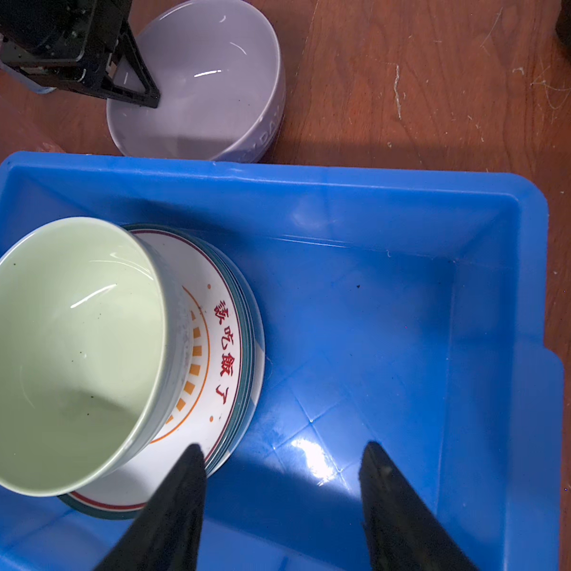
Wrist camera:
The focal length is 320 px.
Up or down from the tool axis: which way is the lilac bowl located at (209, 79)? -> up
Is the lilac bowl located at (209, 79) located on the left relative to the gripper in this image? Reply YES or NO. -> YES
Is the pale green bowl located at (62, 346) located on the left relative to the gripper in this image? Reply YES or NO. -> YES
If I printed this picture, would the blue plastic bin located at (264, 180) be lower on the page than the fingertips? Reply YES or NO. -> NO
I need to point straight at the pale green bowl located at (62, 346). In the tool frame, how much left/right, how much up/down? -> left 16.9 cm; down 6.9 cm
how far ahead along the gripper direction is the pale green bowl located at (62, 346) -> 14.1 cm
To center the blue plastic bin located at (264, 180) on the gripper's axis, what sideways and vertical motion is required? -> left 0.8 cm; up 5.1 cm
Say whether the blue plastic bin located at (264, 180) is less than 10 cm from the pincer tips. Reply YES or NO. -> NO
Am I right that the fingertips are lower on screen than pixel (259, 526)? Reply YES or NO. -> NO
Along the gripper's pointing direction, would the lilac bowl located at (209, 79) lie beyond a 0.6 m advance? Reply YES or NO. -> NO
